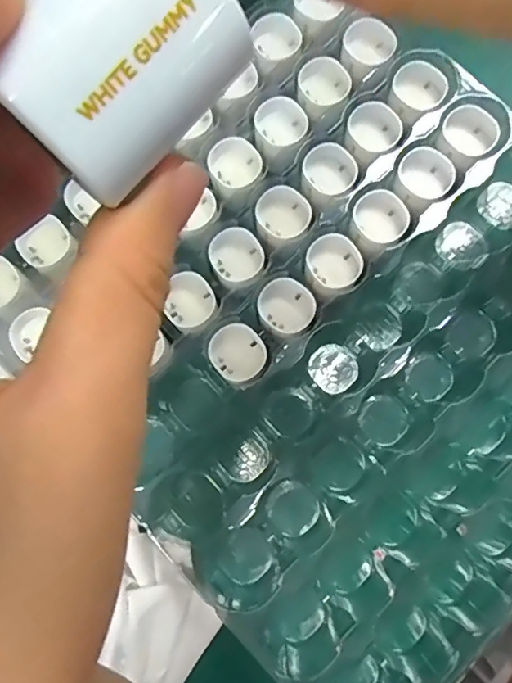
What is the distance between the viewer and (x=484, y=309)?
1.041 feet

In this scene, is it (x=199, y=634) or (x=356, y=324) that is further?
(x=356, y=324)

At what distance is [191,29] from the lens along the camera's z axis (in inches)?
3.17

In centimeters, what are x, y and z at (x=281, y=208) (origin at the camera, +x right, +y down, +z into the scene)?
(1.5, -7.7, 31.2)

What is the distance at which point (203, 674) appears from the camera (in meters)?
0.29

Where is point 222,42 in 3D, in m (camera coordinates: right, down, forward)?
(-0.005, -0.046, 0.083)

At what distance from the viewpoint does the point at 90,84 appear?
7.7 centimetres

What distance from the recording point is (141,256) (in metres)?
0.09

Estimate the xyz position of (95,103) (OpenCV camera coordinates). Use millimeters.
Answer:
(-23, -35, 78)

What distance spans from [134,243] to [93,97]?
0.02 m

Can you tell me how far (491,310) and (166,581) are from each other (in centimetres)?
23.8

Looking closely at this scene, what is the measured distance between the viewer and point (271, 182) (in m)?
0.31

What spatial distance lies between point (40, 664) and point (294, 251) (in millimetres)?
249

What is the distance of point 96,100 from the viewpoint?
0.08 meters

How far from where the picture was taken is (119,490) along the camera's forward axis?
84 millimetres

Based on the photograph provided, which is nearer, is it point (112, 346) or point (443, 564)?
point (112, 346)

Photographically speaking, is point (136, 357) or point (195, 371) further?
point (195, 371)

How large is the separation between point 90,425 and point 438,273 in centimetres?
28.1

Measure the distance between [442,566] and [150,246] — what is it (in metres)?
0.28

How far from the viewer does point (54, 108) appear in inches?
3.00

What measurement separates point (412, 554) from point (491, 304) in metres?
0.15
